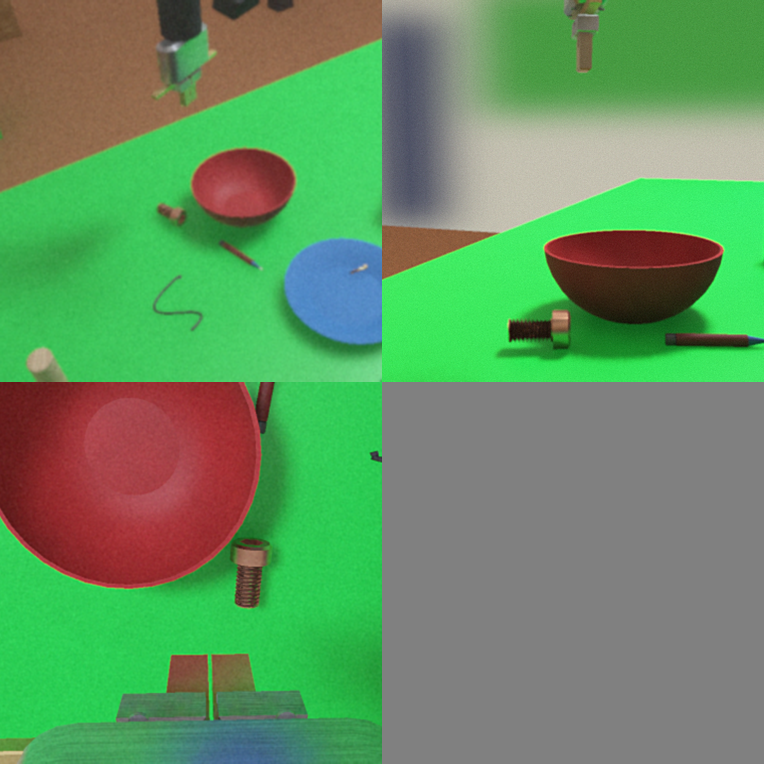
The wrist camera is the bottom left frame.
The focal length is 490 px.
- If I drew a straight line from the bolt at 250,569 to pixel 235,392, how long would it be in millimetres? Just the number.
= 127
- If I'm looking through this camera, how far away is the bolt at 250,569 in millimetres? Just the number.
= 363
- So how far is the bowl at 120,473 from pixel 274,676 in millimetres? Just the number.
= 210
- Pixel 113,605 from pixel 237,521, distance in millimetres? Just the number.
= 139
